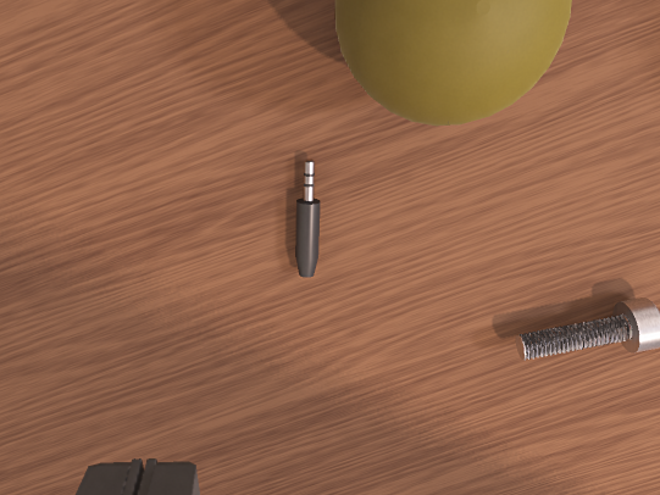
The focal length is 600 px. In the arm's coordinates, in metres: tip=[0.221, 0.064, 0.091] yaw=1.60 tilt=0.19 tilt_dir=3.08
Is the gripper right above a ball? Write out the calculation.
Ball: at (451, 18)
Going straight down, the gripper lands at: (218, 249)
Gap right in the image ≈ 0.061 m
Gap up in the image ≈ 0.076 m
Image right, in the arm's axes = (cos(yaw), sin(yaw)) = (cos(1.60), sin(1.60)) = (-0.029, 1.000)
Image up, in the arm's axes = (-sin(yaw), cos(yaw)) = (-1.000, -0.029)
Move = gap right · image right + gap up · image up = 0.061 · (-0.029, 1.000) + 0.076 · (-1.000, -0.029) = (-0.078, 0.059) m
New position = tip + move = (0.221, 0.064) + (-0.078, 0.059) = (0.143, 0.123) m
Distance to move = √((-0.078)² + 0.059²) = 0.098 m
Lined up (within 0.02 m)? 0.098 ≥ 0.02, so no
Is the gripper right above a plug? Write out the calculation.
Plug: at (308, 224)
Going straight down, the gripper lands at: (218, 249)
Gap right in the image ≈ 0.031 m
Gap up in the image ≈ 0.012 m
Image right, in the arm's axes = (cos(yaw), sin(yaw)) = (cos(1.60), sin(1.60)) = (-0.029, 1.000)
Image up, in the arm's axes = (-sin(yaw), cos(yaw)) = (-1.000, -0.029)
Move = gap right · image right + gap up · image up = 0.031 · (-0.029, 1.000) + 0.012 · (-1.000, -0.029) = (-0.013, 0.031) m
New position = tip + move = (0.221, 0.064) + (-0.013, 0.031) = (0.208, 0.095) m
Distance to move = √((-0.013)² + 0.031²) = 0.034 m
Lined up (within 0.02 m)? 0.034 ≥ 0.02, so no
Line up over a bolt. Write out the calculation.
Bolt: at (624, 327)
Going straight down, the gripper lands at: (218, 249)
Gap right in the image ≈ 0.144 m
Gap up in the image ≈ -0.025 m
Image right, in the arm's axes = (cos(yaw), sin(yaw)) = (cos(1.60), sin(1.60)) = (-0.029, 1.000)
Image up, in the arm's axes = (-sin(yaw), cos(yaw)) = (-1.000, -0.029)
Move = gap right · image right + gap up · image up = 0.144 · (-0.029, 1.000) + (-0.025) · (-1.000, -0.029) = (0.021, 0.145) m
New position = tip + move = (0.221, 0.064) + (0.021, 0.145) = (0.242, 0.209) m
Distance to move = √(0.021² + 0.145²) = 0.147 m
Already lined up (within 0.02 m)? 0.147 ≥ 0.02, so no
